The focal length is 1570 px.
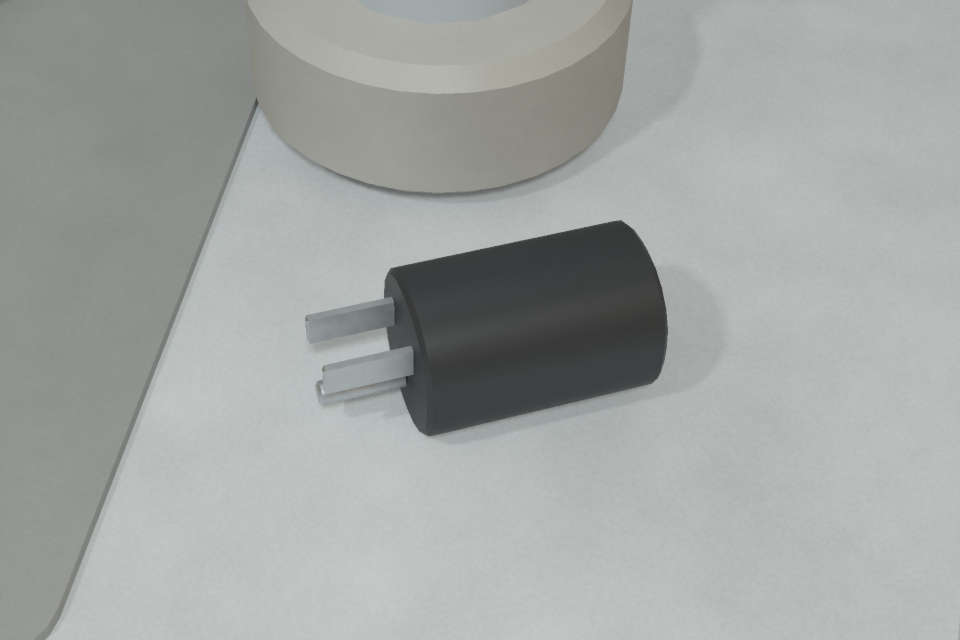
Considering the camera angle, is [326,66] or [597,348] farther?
[326,66]

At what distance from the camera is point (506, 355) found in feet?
0.921

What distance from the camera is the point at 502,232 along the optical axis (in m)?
0.338

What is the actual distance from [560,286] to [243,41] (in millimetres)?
132

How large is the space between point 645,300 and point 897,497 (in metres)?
0.060

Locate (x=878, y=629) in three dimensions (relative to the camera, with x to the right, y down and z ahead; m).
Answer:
(0.069, 0.054, 0.273)

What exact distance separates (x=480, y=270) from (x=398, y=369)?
0.92 inches

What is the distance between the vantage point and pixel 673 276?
1.083 ft

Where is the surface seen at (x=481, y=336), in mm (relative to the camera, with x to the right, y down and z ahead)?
(0, 3, 279)

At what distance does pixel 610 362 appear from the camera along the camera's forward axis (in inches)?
11.36

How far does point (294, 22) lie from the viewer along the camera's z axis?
12.77 inches

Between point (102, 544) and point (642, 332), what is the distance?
0.105 metres

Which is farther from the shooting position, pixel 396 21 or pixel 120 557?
pixel 396 21

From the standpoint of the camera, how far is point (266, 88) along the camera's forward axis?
34.2 centimetres

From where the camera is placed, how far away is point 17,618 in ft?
0.875

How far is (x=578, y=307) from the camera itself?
0.283 meters

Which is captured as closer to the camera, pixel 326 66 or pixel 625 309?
pixel 625 309

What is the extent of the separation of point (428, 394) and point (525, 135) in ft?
0.245

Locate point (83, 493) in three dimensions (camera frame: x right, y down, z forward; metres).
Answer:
(-0.072, 0.032, 0.285)

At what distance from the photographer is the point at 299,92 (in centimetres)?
33.0

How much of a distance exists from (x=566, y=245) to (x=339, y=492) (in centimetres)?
6.2
